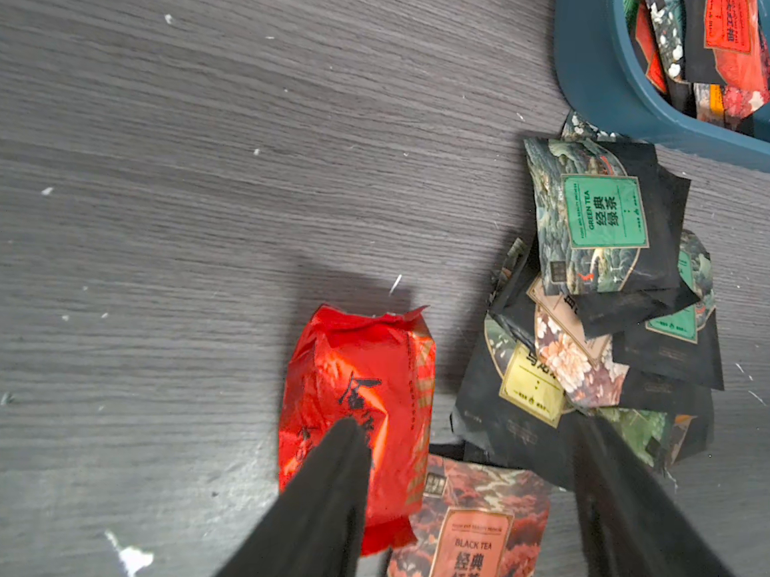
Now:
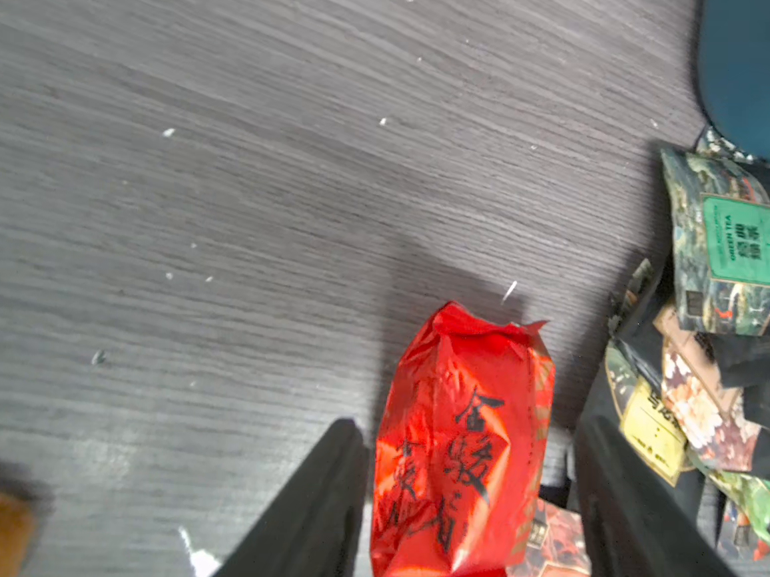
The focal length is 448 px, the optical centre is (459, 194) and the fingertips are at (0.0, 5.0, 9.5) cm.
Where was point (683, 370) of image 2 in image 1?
[554, 329]
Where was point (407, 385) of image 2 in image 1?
[296, 380]
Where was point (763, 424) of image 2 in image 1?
[629, 364]
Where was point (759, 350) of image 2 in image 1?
[622, 302]
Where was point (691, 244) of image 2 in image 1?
[554, 220]
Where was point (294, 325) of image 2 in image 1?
[192, 343]
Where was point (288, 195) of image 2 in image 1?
[171, 230]
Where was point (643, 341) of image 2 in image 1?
[516, 310]
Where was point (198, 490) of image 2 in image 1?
[119, 497]
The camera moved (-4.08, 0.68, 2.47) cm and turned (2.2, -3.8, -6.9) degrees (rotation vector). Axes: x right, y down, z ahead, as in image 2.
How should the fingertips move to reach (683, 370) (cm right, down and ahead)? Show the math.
Match in image 1: (554, 329)
Lens distortion: small
With the camera's turn undone = (554, 329) rotated by (-2.2, 3.8, 6.9) degrees = (568, 363)
Disparity in x = 568 − 683 = -115 px
Pixels from centre = 568 − 459 = 109 px
Depth = (focal length × move right − pixels from centre × move ahead) ÷ disparity = (448 × (-4.08) − 109 × 2.47) ÷ (-115) = (-1827.84 − 269.23) ÷ (-115) = -2097.07 ÷ (-115) = 18.2 cm
Right of the camera ≈ 9.1 cm
Down from the camera ≈ 6.7 cm
From the fingertips = (right, down, depth) − fingertips = (9.1, 6.7, 18.2) − (0.0, 5.0, 9.5) = (9.1, 1.7, 8.7) cm
Would the fingertips close on that exact spot? no
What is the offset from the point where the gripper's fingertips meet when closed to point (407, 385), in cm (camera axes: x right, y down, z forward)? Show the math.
Match in image 1: (296, 380)
Lens distortion: small
With the camera's turn undone = (296, 380) rotated by (-2.2, 3.8, 6.9) degrees = (305, 377)
Disparity in x = 305 − 407 = -102 px
Pixels from centre = 305 − 459 = -154 px
Depth = (focal length × move right − pixels from centre × move ahead) ÷ disparity = (448 × (-4.08) − (-154) × 2.47) ÷ (-102) = (-1827.84 − (-380.38)) ÷ (-102) = -1447.46 ÷ (-102) = 14.2 cm
Right of the camera ≈ -1.6 cm
Down from the camera ≈ 5.7 cm
From the fingertips = (right, down, depth) − fingertips = (-1.6, 5.7, 14.2) − (0.0, 5.0, 9.5) = (-1.6, 0.7, 4.7) cm
Would the fingertips close on that exact spot? no
